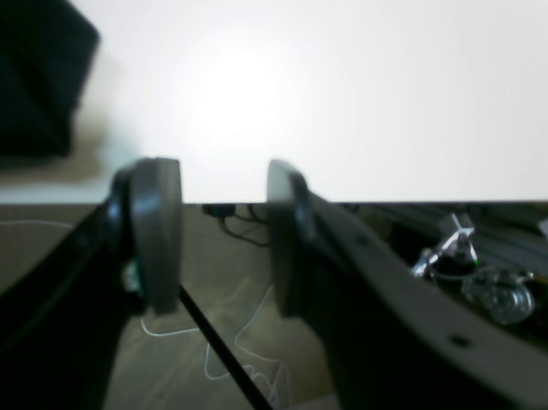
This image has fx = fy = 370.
The z-distance from the camera to the point at (491,250) is 39 centimetres.
The range from the camera to the point at (173,378) is 94 centimetres.
Looking at the point at (452,181) and the point at (146,54), what sits nearer the lens is the point at (146,54).
The distance from the point at (173,378) to the point at (452,181) is 89 centimetres.
